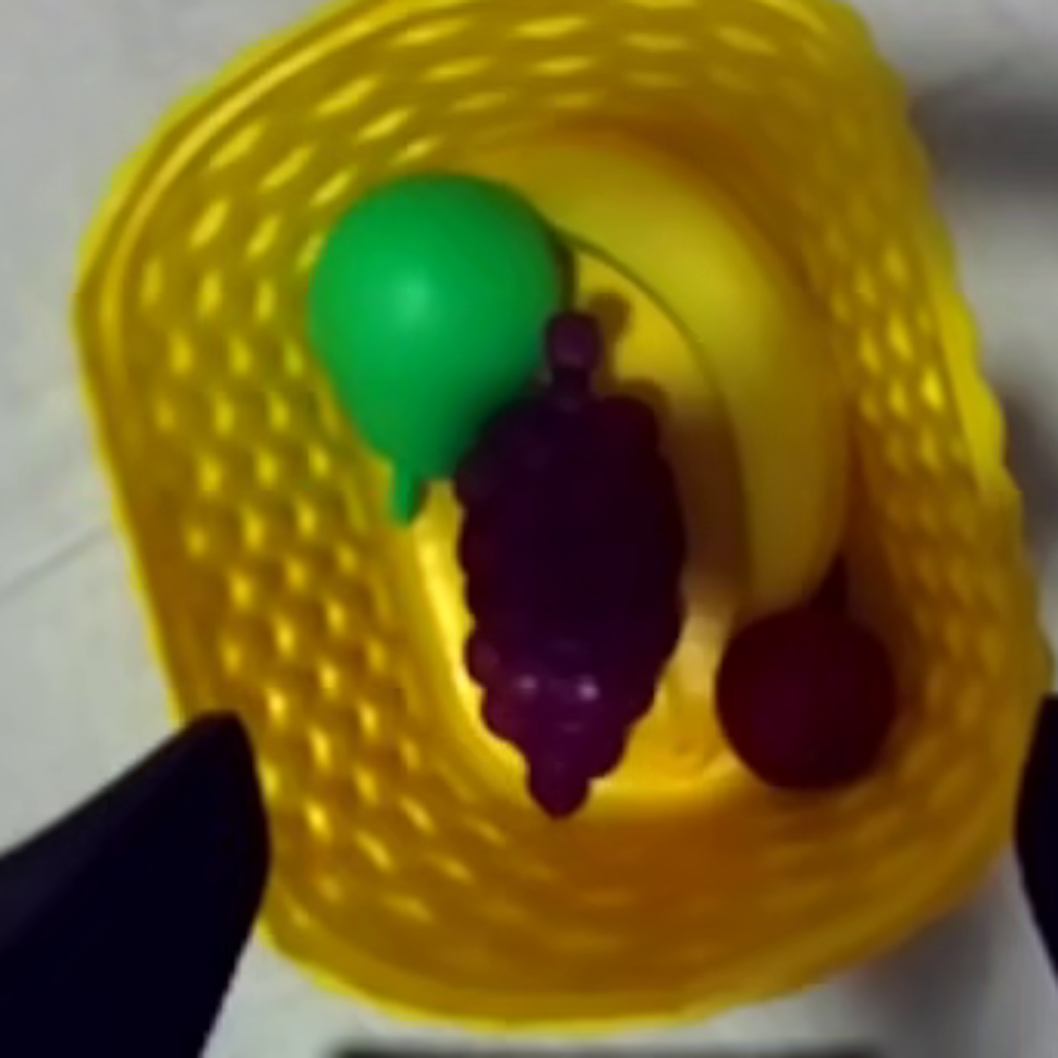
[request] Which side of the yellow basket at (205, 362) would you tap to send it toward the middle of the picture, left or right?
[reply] left
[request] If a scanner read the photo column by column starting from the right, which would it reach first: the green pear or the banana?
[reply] the banana
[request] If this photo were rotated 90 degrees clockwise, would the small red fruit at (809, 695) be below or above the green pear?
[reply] below
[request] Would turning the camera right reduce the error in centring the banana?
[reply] yes
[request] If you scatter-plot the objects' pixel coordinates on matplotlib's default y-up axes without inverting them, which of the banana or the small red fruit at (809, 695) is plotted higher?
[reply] the small red fruit
